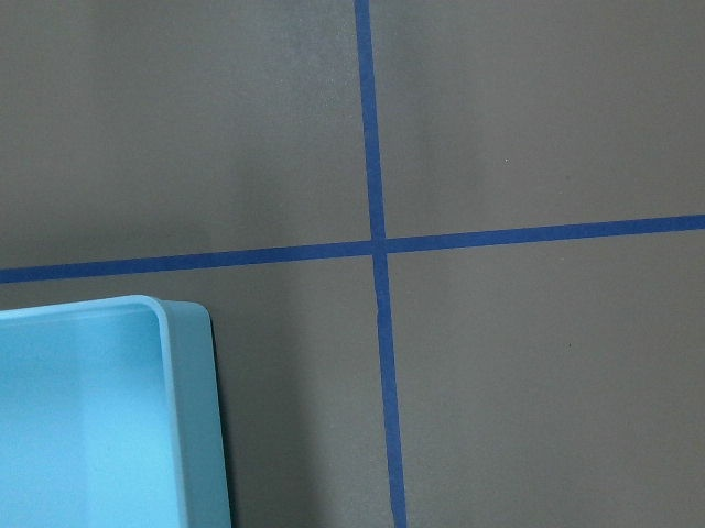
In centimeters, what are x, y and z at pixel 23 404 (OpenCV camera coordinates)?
(-23.1, 10.0, 35.5)

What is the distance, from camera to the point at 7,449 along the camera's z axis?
354 millimetres

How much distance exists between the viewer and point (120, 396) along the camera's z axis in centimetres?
35.5

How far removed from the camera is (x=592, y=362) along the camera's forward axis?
1.174 feet

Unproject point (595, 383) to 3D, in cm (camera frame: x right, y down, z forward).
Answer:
(17.1, 8.6, 35.8)

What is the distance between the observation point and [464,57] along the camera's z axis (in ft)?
1.185

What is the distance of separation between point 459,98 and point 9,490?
42.1 centimetres

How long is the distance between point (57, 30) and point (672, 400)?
1.678ft

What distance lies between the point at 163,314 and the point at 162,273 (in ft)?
0.366

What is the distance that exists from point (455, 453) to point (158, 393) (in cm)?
21.2

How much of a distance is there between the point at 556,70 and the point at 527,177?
0.079 meters

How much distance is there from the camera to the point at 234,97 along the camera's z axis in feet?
1.187

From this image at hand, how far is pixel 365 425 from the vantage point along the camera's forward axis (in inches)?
14.10

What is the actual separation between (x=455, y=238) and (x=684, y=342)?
17.8 cm

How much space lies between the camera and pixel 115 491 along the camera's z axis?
1.160 feet

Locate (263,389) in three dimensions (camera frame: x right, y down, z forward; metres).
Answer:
(-0.063, 0.090, 0.359)

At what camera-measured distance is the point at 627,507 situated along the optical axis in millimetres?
356

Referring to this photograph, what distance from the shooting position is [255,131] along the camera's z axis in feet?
1.186
